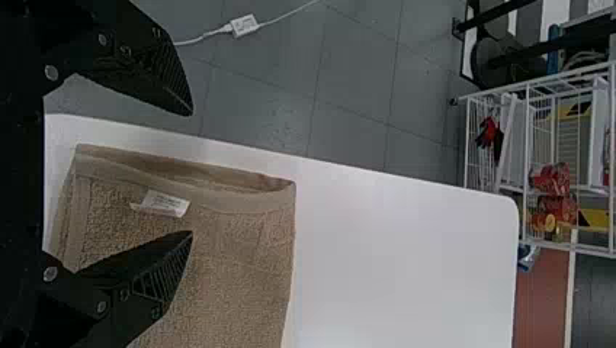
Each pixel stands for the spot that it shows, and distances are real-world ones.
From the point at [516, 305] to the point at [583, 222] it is 0.70 m.
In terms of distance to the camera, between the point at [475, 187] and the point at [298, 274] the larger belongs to the point at [475, 187].
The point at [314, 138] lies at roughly 1.26 m from the camera.
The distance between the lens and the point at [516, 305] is 2.04 m.
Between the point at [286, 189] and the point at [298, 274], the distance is 0.08 m.
